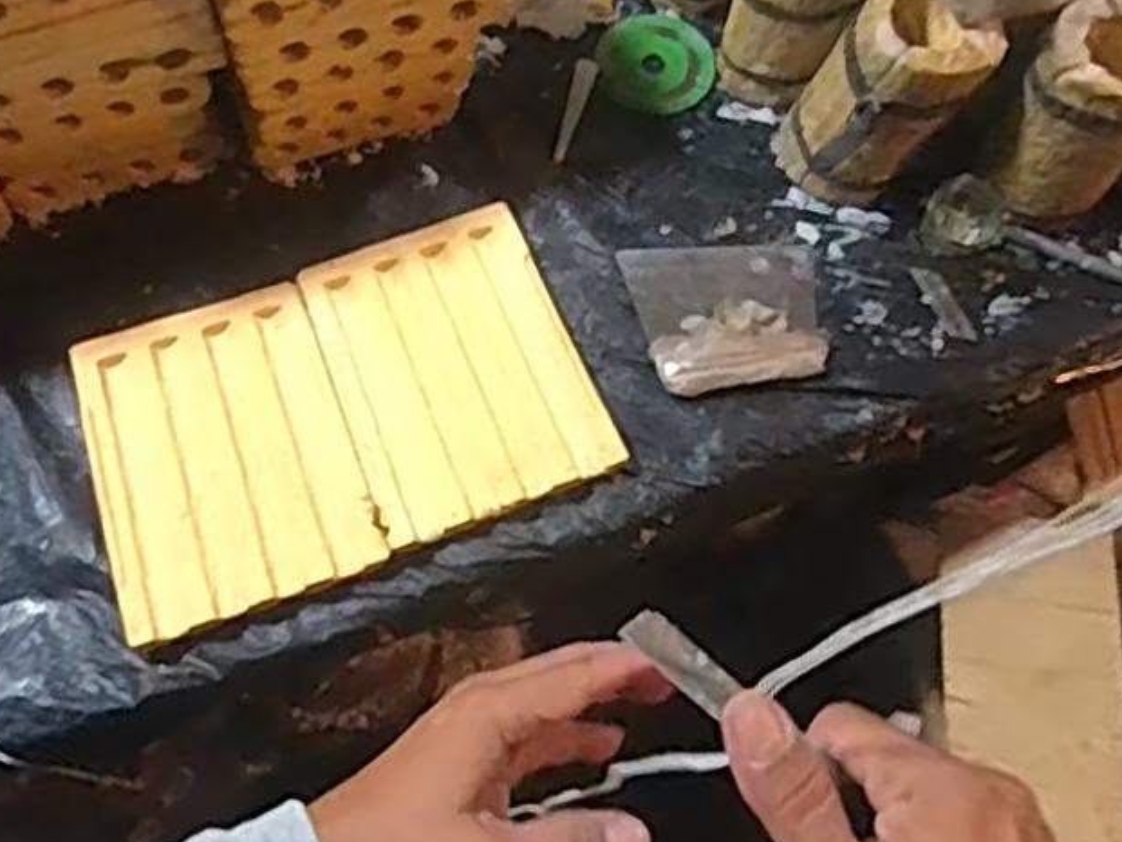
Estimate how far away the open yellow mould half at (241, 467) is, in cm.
71.6
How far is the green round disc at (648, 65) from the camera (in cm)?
87.1
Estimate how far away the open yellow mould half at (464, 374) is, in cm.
73.2
